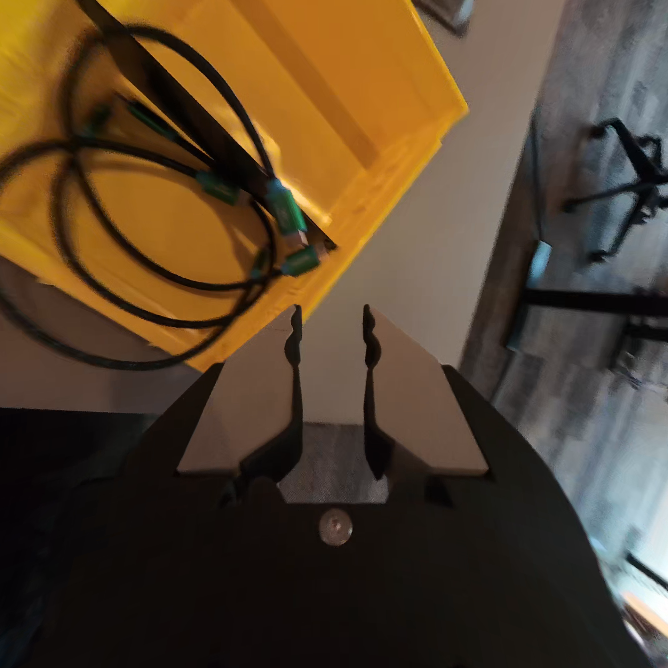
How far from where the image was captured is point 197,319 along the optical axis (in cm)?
26.5

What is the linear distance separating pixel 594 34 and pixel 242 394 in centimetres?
223.1

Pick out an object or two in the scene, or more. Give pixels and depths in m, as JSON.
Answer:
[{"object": "yellow bin", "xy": [361, 108], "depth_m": 0.262}]

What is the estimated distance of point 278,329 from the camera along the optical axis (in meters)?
0.112

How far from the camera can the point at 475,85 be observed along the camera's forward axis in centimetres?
32.3

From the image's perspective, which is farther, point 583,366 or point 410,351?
point 583,366

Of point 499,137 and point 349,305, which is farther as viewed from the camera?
point 499,137

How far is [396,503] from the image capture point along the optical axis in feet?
0.177

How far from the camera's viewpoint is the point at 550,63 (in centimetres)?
124.3

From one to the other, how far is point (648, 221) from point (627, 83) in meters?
0.784

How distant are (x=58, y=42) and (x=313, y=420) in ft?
1.143

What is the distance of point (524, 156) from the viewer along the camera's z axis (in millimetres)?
1296

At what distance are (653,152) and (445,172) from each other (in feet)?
6.879

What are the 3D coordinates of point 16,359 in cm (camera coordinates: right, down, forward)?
(-26.1, 2.1, 23.1)

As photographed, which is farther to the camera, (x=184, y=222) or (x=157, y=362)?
(x=184, y=222)

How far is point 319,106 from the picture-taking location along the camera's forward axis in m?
0.266

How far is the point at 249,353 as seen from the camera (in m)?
0.099

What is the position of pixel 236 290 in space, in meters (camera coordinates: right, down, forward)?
(-0.095, -0.043, 0.273)
